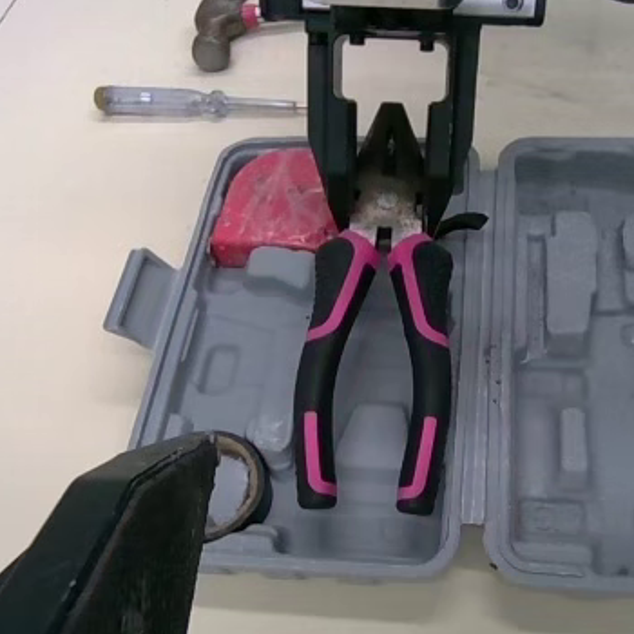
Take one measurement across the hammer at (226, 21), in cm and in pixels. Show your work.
True span ≈ 2.9 cm
Opposite edges: (201, 4), (244, 34)
Apparent span = sqrt((244 - 201)^2 + (34 - 4)^2) = 52 px
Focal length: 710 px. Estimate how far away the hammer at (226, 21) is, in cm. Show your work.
Distance = focal length * true span / apparent span = 710 * 2.9 / 52 = 39.6 cm
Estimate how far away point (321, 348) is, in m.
0.238
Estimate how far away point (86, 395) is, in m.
0.288
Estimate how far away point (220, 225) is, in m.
0.304
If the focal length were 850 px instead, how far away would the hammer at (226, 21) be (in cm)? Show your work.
Distance = focal length * true span / apparent span = 850 * 2.9 / 52 = 47.4 cm
